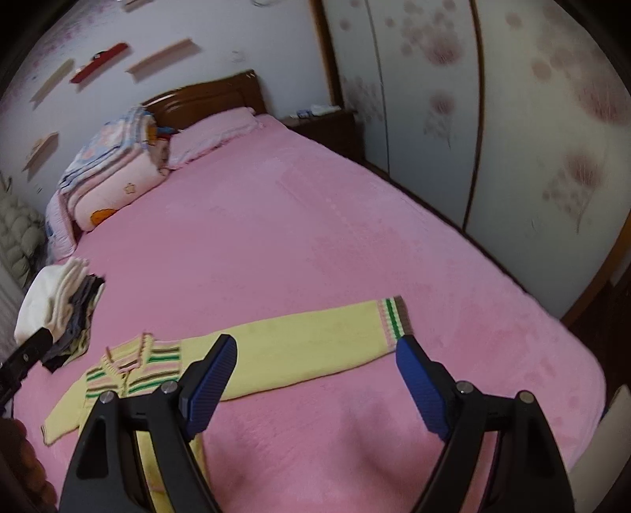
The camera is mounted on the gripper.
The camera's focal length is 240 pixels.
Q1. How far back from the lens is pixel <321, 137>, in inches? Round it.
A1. Its depth is about 57 inches.

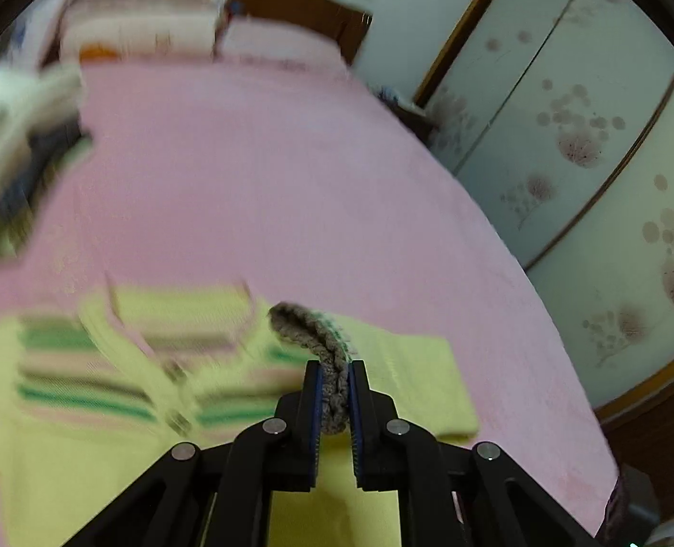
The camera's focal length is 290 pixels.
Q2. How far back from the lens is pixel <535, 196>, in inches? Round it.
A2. Its depth is about 43 inches.

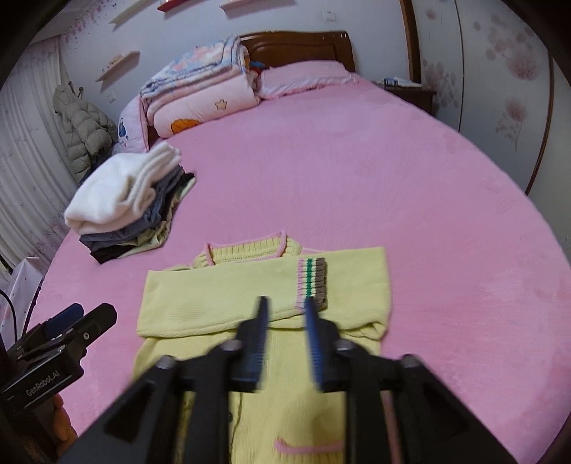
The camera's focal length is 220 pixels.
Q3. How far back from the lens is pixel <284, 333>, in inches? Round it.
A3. Its depth is about 9 inches.

